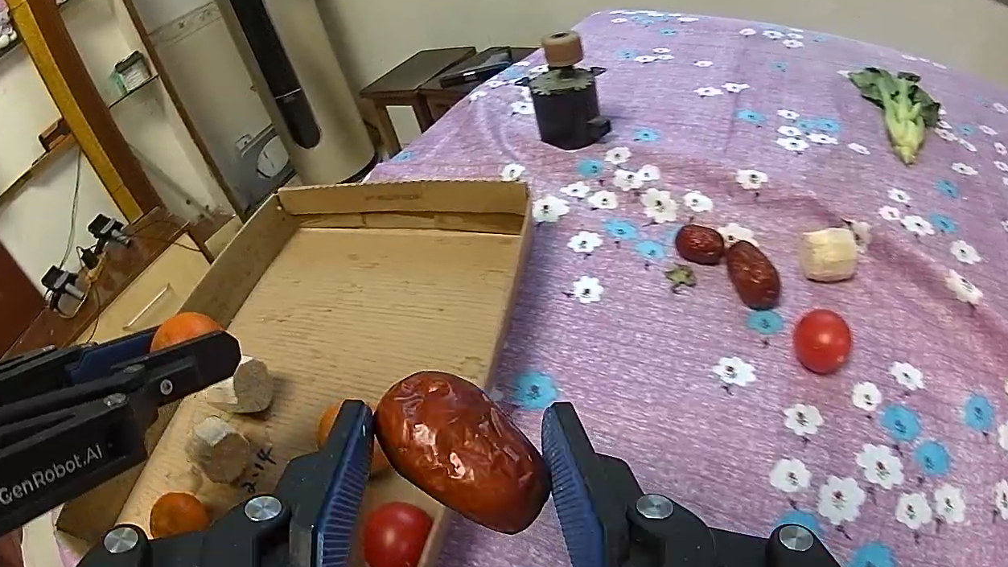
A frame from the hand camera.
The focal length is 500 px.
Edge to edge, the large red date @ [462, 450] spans 27 mm.
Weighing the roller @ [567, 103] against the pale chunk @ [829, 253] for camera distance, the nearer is the pale chunk.
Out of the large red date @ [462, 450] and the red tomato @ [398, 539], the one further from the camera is the red tomato.
